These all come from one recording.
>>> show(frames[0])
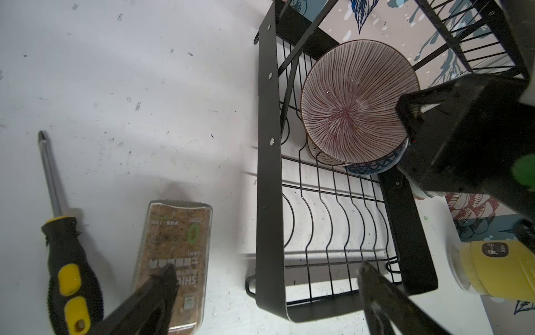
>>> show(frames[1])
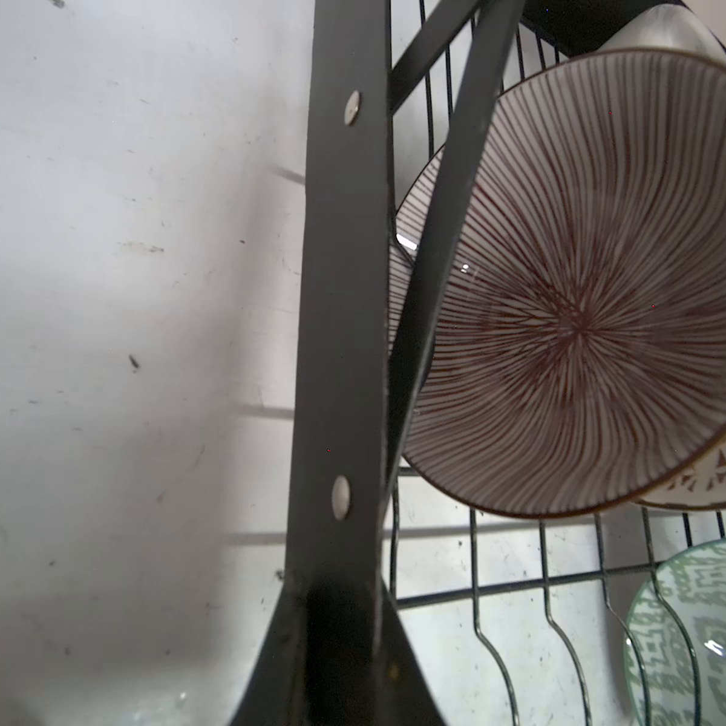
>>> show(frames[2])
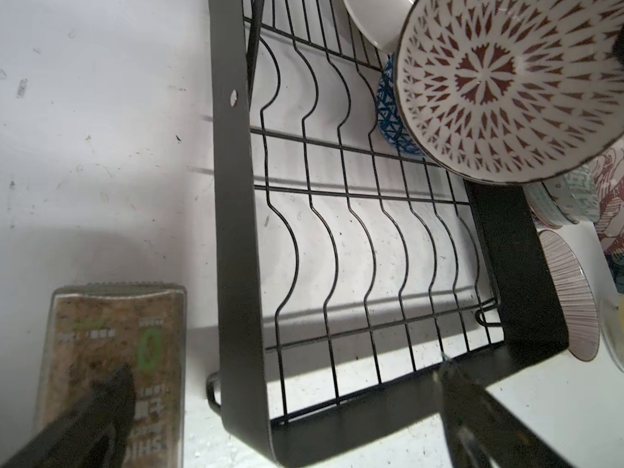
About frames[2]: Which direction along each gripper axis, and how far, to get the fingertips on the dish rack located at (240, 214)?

left 0.019 metres, up 0.015 metres, forward 0.066 metres

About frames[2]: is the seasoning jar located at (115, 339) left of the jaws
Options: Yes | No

Yes

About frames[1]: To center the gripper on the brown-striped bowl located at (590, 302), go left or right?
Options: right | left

right

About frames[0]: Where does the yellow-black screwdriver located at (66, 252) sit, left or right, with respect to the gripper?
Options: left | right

left

